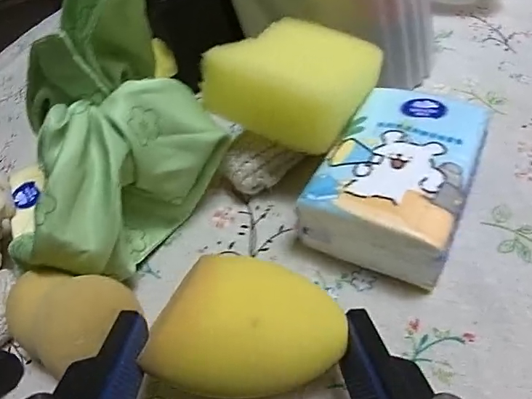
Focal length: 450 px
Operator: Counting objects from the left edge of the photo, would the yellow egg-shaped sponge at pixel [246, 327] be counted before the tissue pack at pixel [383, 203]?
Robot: Yes
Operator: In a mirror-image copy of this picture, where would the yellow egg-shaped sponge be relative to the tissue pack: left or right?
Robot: Right
